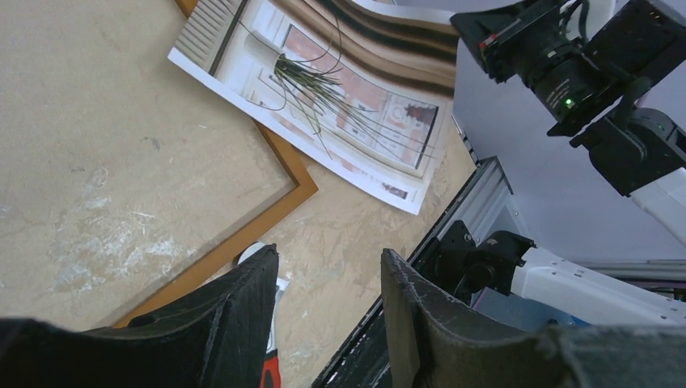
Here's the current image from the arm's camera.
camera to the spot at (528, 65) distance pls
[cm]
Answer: 37.8 centimetres
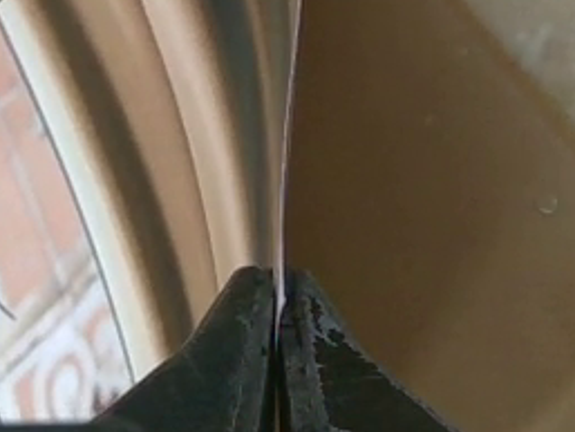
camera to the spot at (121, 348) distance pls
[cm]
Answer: 25.9 centimetres
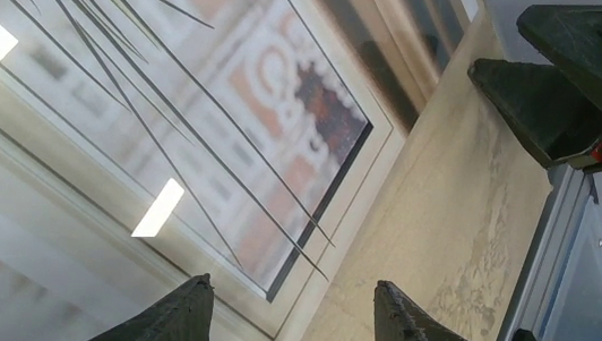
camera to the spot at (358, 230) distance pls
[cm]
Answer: 23.6 centimetres
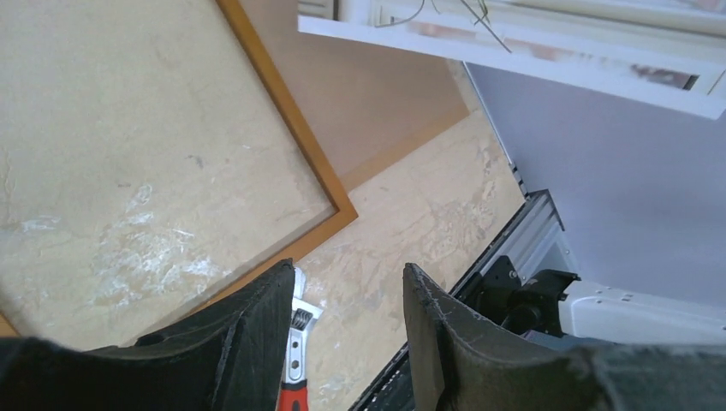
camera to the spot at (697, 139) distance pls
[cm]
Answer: 53.9 centimetres
